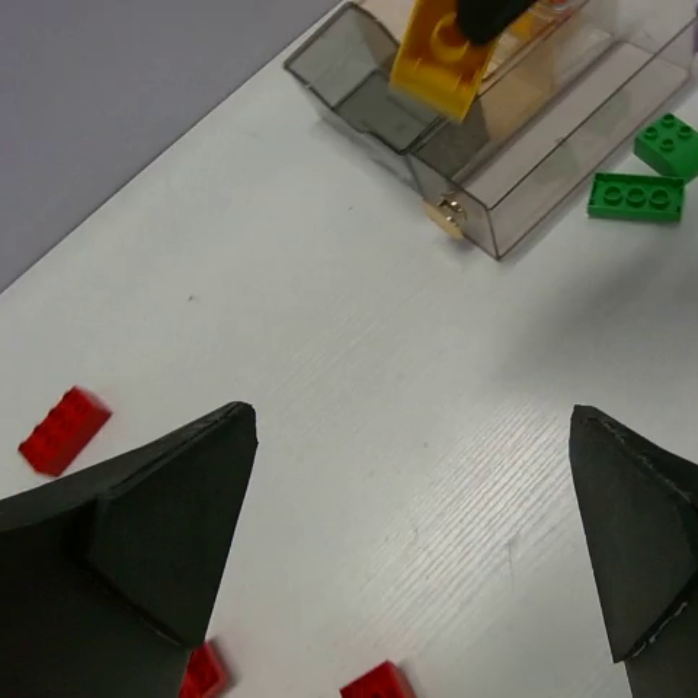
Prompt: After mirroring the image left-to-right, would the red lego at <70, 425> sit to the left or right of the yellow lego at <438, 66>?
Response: Right.

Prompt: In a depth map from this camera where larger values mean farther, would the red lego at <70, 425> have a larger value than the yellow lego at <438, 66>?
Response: Yes.

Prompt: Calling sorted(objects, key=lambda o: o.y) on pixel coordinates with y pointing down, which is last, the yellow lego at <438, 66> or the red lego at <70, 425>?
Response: The red lego.

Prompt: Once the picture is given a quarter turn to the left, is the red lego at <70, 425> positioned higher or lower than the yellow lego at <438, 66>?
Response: Lower.

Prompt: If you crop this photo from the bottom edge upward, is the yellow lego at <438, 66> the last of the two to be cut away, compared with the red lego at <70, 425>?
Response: Yes.

